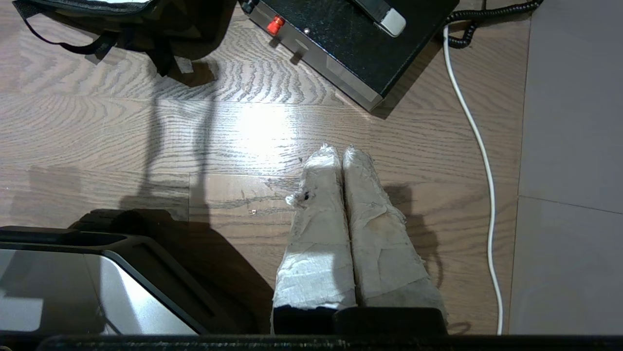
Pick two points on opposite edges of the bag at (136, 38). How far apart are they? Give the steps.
True span ~ 33.5 cm
Opposite edges: (39, 38), (222, 38)
Span in pixels = 222 - 39 = 183 px
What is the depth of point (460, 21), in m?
0.528
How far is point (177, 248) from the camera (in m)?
0.583
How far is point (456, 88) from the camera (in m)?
0.561
